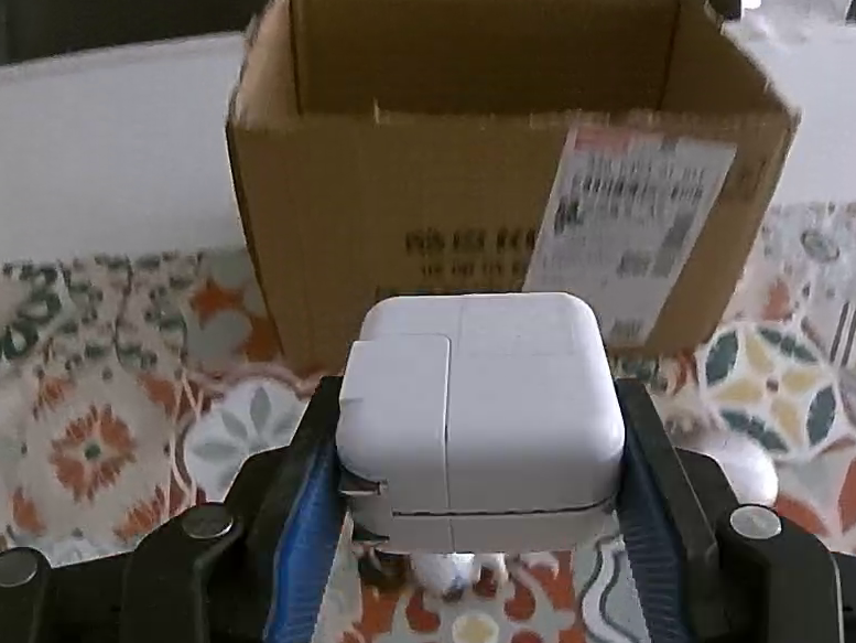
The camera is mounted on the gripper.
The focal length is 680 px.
gripper aperture needed for the white square power adapter located at (483,414)? Reply in plain English. 4.3 centimeters wide.
Quick one: depth of the open cardboard box located at (505,160)? Reply in plain English. Approximately 25.5 centimeters.
At what distance from the camera does the small white figurine located at (461,568) appear? Reply in plain English. I'd estimate 25.1 centimeters.
camera to the white square power adapter located at (483,414) distance pls
Reply in plain English. The camera is 9.8 centimeters from the white square power adapter located at (483,414).
